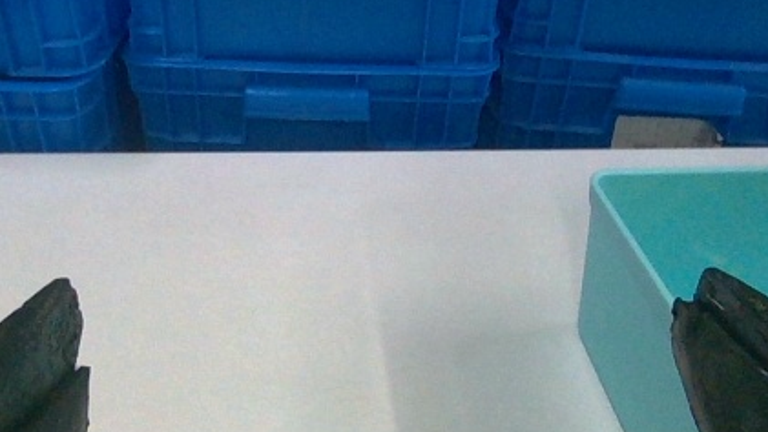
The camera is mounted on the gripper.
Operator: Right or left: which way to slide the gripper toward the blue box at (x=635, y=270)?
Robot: Right
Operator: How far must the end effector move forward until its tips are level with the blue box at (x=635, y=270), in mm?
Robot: About 176mm
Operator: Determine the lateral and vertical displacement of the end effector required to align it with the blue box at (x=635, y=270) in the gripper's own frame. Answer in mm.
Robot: Right: 132mm / down: 155mm
